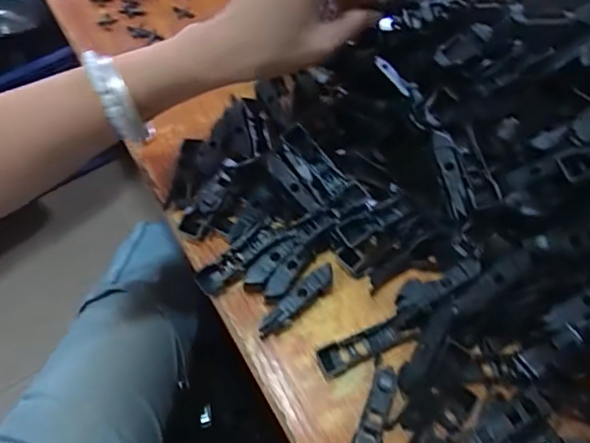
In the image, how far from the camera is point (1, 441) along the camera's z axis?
1.364ft

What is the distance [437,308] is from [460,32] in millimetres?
215

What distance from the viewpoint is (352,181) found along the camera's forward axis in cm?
36.4

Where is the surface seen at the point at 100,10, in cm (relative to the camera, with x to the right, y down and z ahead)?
(-19.4, -21.1, 49.7)

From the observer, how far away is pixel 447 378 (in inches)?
12.55

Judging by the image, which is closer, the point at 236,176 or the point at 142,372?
the point at 236,176

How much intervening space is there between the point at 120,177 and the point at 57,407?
74.0 centimetres

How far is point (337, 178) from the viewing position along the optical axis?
37.7 centimetres

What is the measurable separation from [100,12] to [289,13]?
0.974 ft

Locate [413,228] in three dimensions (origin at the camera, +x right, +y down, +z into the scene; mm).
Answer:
(85, 5, 359)

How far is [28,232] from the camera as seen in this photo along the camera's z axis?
3.414ft

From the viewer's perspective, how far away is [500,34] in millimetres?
396

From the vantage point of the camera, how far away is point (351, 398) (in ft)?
1.057

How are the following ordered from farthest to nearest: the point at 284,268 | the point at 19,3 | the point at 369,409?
the point at 19,3 > the point at 284,268 > the point at 369,409

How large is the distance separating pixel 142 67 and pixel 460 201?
22.7 cm

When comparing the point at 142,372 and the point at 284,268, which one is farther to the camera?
the point at 142,372

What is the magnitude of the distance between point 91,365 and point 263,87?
297mm

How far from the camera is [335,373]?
0.328m

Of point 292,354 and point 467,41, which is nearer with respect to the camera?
point 292,354

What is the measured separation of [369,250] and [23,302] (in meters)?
0.868

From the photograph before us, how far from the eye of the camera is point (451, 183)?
13.51 inches

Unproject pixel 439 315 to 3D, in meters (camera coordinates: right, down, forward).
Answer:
(0.092, 0.060, 0.316)

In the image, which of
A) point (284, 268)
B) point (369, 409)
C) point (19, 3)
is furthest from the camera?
point (19, 3)
